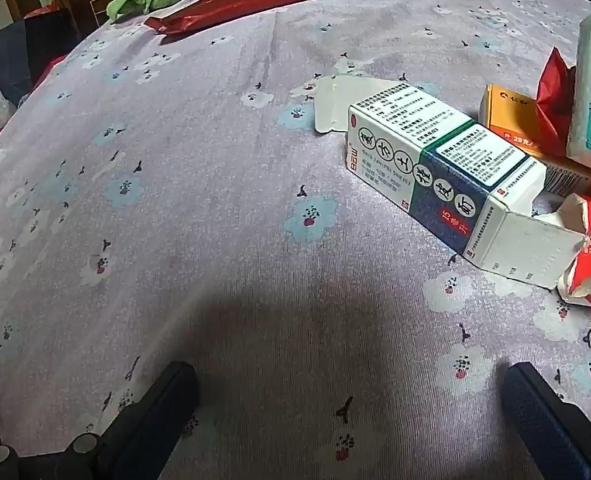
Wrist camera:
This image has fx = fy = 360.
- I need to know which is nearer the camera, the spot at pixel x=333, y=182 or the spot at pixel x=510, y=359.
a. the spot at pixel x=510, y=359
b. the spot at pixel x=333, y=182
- a
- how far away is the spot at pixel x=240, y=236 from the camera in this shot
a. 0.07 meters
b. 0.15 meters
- b
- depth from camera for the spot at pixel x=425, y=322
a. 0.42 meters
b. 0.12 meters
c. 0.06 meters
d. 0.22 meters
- b
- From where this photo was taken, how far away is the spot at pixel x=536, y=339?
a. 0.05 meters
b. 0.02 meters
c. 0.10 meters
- c
